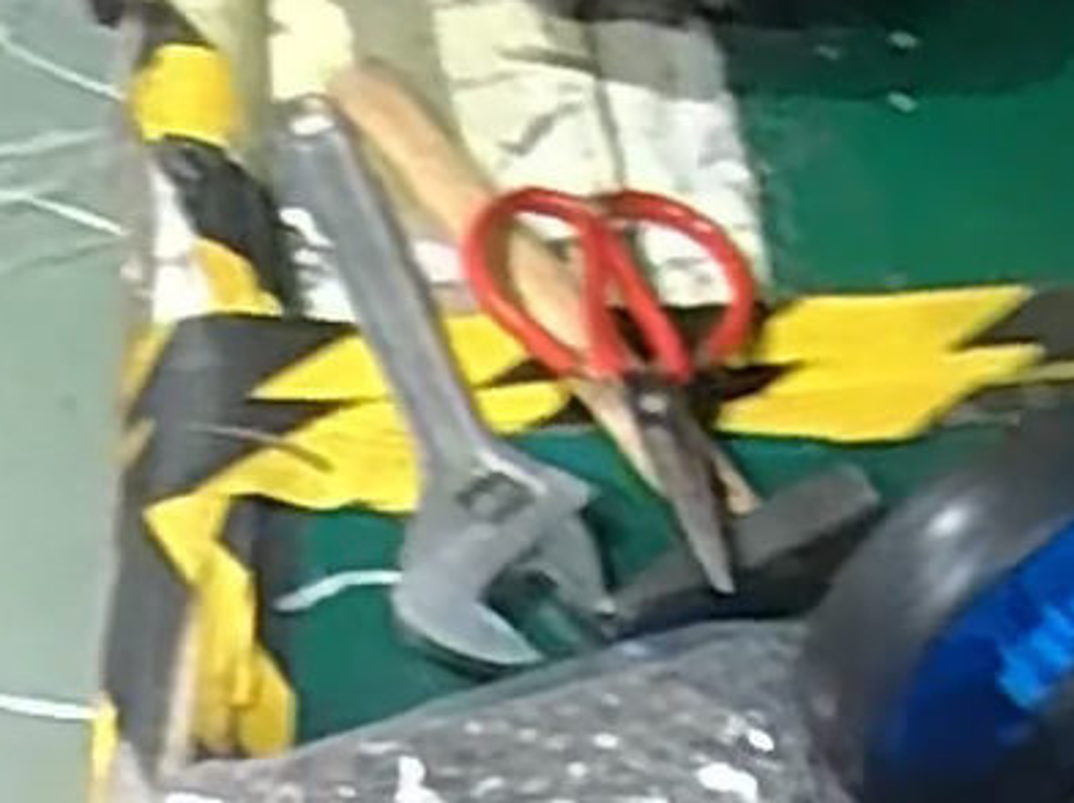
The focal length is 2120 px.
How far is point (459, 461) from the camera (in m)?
0.742
